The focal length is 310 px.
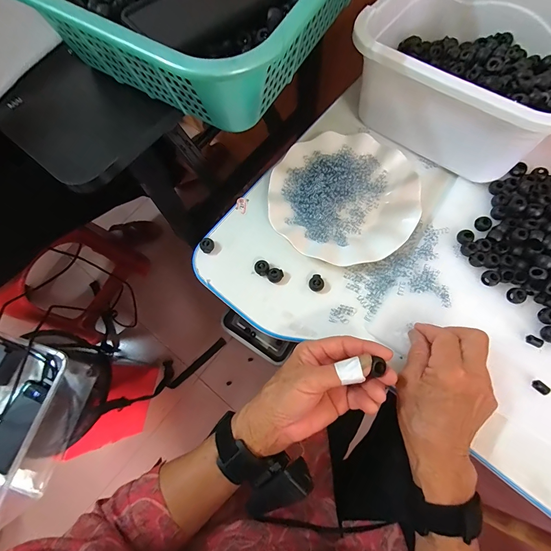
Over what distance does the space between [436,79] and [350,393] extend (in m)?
0.33

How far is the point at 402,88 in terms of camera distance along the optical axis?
360mm

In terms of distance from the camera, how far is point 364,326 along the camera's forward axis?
0.35 metres

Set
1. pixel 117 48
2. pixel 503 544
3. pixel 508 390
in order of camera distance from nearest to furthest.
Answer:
pixel 117 48 → pixel 508 390 → pixel 503 544

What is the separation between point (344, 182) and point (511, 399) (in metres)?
0.30

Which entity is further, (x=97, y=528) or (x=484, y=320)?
(x=484, y=320)

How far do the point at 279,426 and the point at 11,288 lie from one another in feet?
2.22

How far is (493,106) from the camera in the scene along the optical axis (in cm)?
30.6

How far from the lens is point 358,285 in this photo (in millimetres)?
369

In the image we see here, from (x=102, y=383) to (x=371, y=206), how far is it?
642 mm

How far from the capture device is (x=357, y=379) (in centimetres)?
27.9

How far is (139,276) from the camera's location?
104.0 cm

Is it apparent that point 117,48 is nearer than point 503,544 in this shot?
Yes

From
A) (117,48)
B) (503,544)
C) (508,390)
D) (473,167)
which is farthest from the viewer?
(503,544)

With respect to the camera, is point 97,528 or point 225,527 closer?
point 97,528

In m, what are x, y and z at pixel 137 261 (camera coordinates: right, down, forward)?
(-0.483, -0.051, 1.079)

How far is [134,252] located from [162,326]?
0.946 feet

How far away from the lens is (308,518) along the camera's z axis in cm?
38.3

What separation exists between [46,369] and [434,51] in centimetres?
88.4

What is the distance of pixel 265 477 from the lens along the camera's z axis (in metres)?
0.30

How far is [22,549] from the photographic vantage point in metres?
0.25

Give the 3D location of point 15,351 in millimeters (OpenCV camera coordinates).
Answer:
(-539, 158, 639)

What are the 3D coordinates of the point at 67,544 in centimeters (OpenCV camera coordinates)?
(-17.1, 22.1, 25.3)
